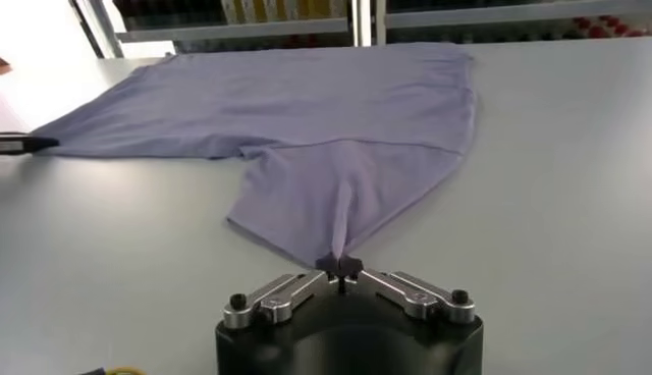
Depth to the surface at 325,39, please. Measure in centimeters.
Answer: It's roughly 127.4cm from the lens.
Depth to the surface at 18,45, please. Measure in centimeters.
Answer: It's roughly 220.7cm from the lens.
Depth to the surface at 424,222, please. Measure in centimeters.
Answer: It's roughly 26.3cm from the lens.
